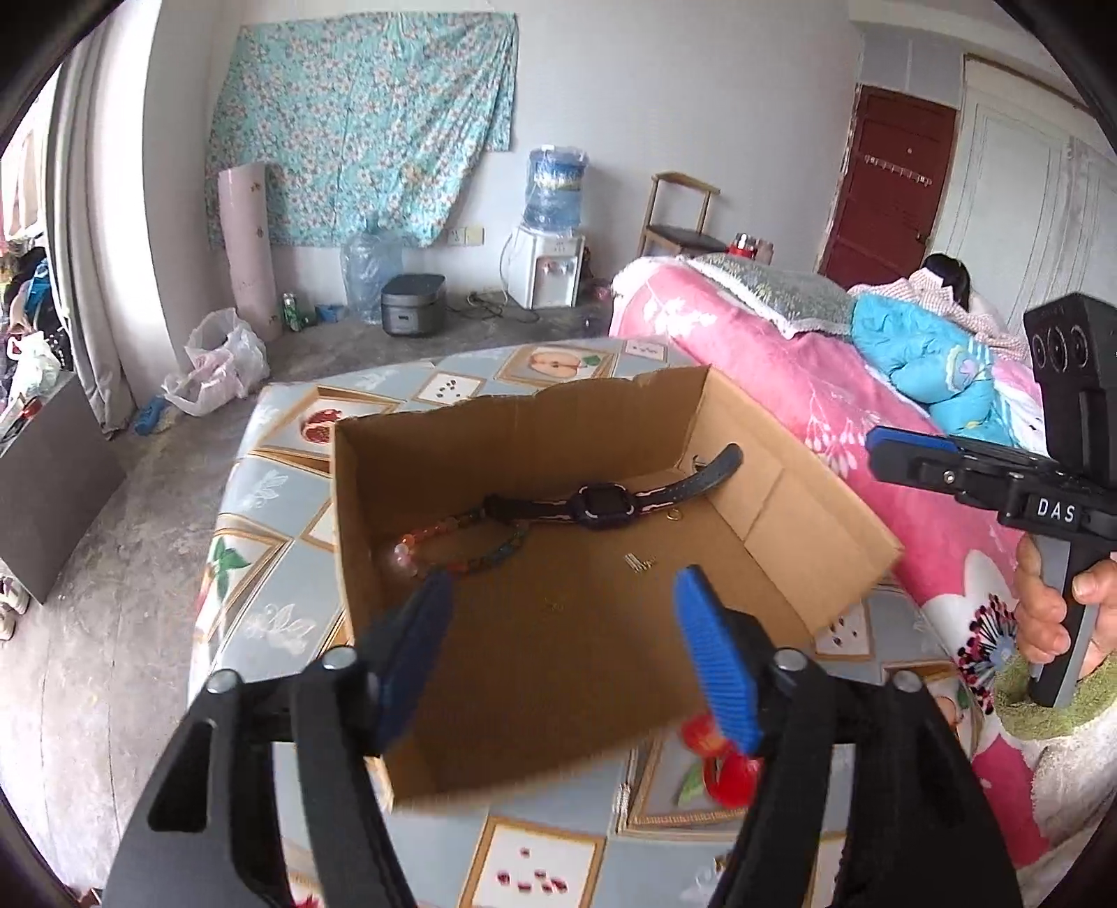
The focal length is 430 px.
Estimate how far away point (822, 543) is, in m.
0.260
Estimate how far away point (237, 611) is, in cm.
23.7
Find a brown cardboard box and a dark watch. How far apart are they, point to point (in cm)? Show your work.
Brown cardboard box: at (564, 660), depth ≈ 25.6 cm
Dark watch: at (602, 506), depth ≈ 33.8 cm
Difference across the image ≈ 9.8 cm
Depth difference = 33.8 − 25.6 = 8.2 cm
Distance = √(difference across the image² + depth difference²) = √(9.8² + 8.2²) = 12.8 cm
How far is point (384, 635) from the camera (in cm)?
8.0
